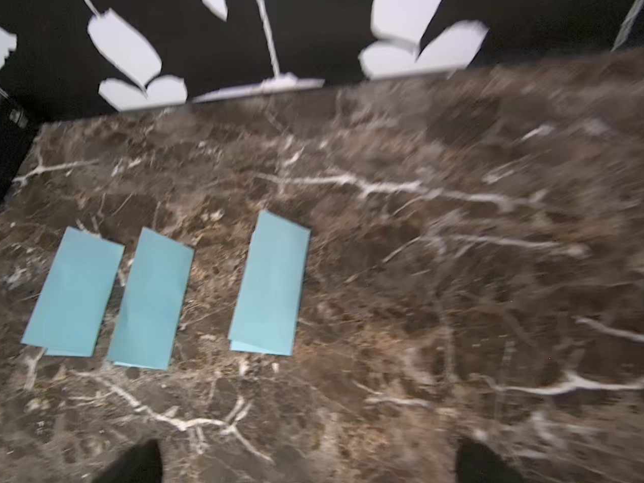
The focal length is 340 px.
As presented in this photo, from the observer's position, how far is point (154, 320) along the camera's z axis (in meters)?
0.329

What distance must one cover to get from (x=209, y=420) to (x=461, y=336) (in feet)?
0.730

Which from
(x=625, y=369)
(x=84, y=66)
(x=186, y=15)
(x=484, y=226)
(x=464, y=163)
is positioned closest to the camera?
(x=625, y=369)

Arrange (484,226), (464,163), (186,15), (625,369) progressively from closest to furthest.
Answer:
(625,369), (484,226), (464,163), (186,15)

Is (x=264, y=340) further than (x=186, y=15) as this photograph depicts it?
No

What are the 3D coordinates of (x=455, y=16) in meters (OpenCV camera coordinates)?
(0.143, -0.226, 0.391)

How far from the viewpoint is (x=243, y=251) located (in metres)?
0.347

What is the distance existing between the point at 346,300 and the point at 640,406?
218 millimetres

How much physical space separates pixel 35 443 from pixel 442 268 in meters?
0.407

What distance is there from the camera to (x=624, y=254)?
289mm

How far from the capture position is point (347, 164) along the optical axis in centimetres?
37.1

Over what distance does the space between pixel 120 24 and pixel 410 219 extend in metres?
0.417

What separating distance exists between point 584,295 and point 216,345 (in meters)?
0.314

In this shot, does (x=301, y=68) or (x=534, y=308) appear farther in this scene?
(x=301, y=68)

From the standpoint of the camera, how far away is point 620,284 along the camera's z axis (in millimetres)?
279

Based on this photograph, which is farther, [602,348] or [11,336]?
[11,336]

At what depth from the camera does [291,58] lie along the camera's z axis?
1.437ft

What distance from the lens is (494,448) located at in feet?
0.803

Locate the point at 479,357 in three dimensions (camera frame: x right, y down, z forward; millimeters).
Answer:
(124, 87, 272)

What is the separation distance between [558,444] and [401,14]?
0.402 m

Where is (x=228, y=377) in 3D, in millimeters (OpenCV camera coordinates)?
(-85, 114, 295)

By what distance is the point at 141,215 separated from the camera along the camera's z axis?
0.390m

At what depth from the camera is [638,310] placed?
0.270 metres
